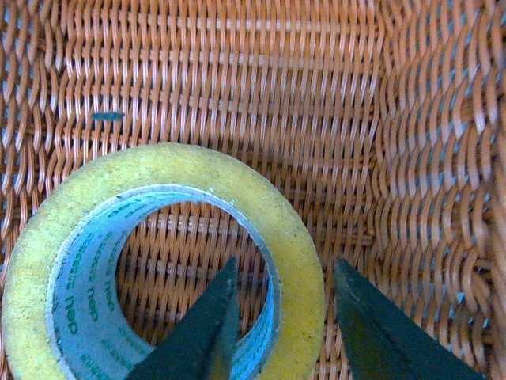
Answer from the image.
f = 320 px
[request] If the camera wanted to lean toward the tape @ (67, 330), which way would it lean, left or right?
[reply] left
[request] If the robot kept only the right half of the image, would the part of the basket @ (366, 106) still be visible?
[reply] yes
